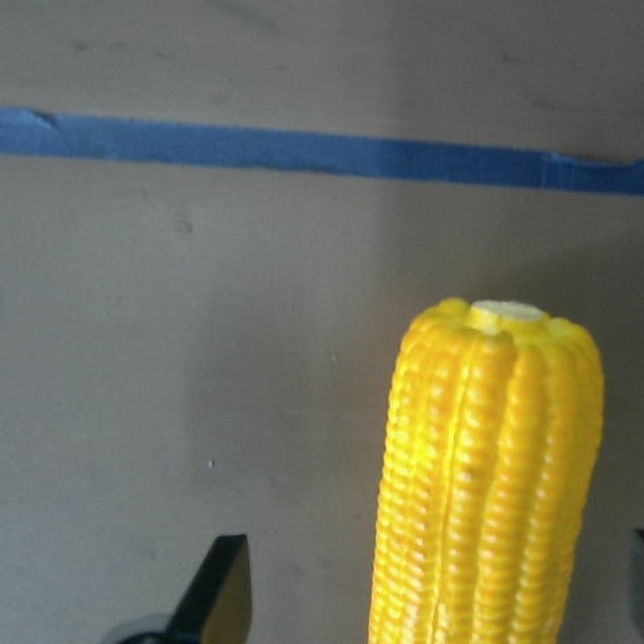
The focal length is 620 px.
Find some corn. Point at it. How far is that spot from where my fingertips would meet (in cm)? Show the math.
Where the fingertips would meet: at (434, 547), depth ≈ 16.0 cm
Corn: at (497, 396), depth ≈ 12.7 cm
Forward = object depth - fingertip depth = 12.7 - 16.0 = -3.3 cm
Right of the fingertips ≈ 1.1 cm
Down from the fingertips ≈ -4.3 cm
Total distance = √(forward² + right² + down²) = √((-3.3)² + 1.1² + (-4.3)²) = 5.5 cm
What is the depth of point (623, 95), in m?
0.159
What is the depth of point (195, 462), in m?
0.174
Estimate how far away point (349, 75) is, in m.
0.151
